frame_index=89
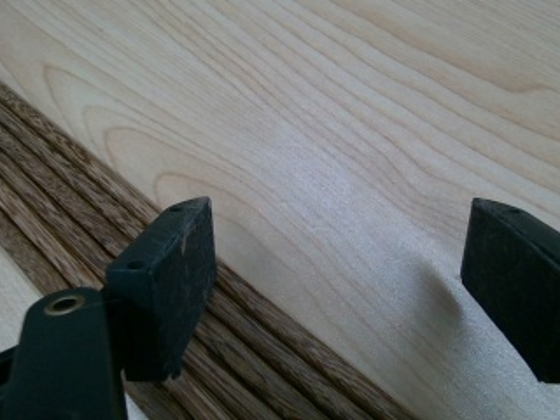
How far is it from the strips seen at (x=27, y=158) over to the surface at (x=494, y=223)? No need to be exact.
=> roughly 146 millimeters
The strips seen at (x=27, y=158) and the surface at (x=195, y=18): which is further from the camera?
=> the surface at (x=195, y=18)
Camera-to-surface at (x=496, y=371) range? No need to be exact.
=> roughly 96 millimeters
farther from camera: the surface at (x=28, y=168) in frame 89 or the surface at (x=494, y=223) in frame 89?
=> the surface at (x=28, y=168) in frame 89
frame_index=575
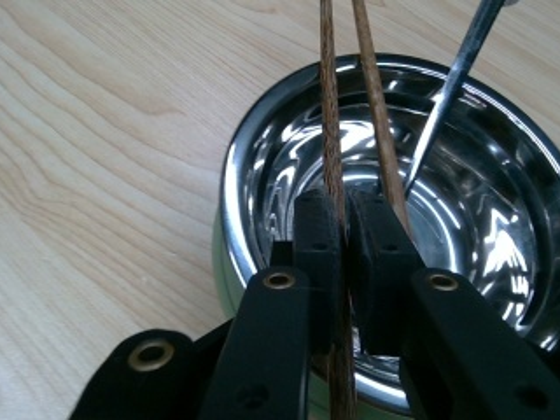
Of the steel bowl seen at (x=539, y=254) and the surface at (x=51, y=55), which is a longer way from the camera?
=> the surface at (x=51, y=55)
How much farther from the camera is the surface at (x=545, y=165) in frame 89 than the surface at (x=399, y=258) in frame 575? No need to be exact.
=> 51 millimeters
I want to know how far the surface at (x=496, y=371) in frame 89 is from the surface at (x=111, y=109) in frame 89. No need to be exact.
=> roughly 153 millimeters
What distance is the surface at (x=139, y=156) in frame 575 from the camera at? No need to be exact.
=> roughly 185 millimeters
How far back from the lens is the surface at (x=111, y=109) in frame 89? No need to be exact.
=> roughly 147 millimeters
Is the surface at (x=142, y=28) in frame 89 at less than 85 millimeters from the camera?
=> no
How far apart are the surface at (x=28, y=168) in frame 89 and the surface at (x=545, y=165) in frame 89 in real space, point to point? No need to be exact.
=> roughly 176 millimeters
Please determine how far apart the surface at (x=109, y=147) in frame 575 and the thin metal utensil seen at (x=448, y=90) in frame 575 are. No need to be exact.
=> roughly 157 millimeters
